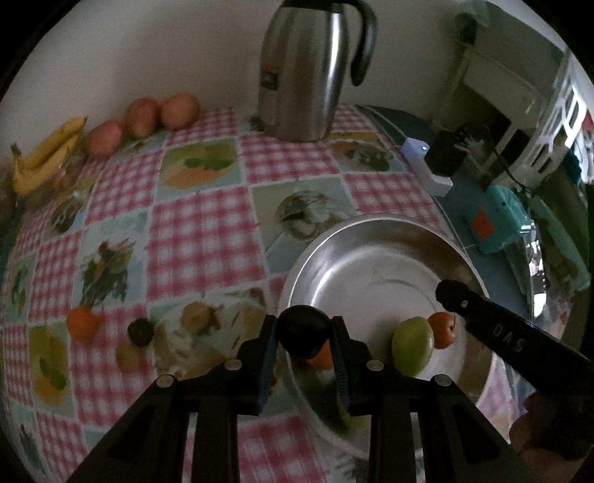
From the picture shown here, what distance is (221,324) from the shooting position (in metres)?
0.189

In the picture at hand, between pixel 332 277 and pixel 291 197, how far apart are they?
111mm

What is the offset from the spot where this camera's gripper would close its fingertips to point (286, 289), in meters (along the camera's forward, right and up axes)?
(0.046, -0.011, 0.012)

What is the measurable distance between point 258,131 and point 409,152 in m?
0.260

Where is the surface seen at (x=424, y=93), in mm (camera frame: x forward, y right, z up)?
(416, 329, 445)

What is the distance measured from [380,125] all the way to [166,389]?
0.509 meters

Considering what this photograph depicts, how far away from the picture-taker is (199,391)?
6.2 centimetres

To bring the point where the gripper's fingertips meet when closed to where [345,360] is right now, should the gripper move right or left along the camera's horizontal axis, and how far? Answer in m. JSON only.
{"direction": "right", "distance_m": 0.017}

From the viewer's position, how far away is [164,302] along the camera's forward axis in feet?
0.619

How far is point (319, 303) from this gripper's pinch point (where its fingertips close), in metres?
0.077

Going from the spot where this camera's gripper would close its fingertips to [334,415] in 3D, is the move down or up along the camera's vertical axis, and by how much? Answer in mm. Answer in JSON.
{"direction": "down", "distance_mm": 88}

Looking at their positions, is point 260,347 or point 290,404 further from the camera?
point 290,404

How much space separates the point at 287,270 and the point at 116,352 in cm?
18.4

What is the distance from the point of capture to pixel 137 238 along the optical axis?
214 millimetres

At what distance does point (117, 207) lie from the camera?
0.228 metres

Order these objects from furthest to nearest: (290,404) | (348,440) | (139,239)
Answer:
(139,239), (290,404), (348,440)

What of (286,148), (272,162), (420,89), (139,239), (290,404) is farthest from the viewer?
(420,89)

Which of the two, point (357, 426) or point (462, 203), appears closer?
point (357, 426)

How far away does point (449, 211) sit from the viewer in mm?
299

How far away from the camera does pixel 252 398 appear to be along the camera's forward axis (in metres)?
0.063

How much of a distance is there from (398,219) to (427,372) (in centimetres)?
16.4

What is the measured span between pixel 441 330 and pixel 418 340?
3.7 cm

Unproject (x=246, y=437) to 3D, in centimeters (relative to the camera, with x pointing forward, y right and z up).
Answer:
(14.5, -4.5, -14.7)

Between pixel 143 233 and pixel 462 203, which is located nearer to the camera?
pixel 143 233

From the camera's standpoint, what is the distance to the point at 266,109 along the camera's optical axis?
0.287 meters

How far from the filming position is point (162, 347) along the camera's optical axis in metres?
0.170

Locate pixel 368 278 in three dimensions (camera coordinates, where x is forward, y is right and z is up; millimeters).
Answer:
(225, 69, -18)
